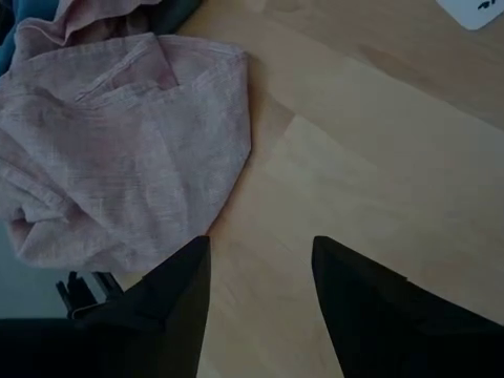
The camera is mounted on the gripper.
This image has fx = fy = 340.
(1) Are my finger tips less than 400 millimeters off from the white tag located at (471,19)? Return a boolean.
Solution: true
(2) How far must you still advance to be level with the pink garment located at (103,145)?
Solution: 13.0 centimeters
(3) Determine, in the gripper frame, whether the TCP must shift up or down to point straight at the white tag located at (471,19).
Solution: up
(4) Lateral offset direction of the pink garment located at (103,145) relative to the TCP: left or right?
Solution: left
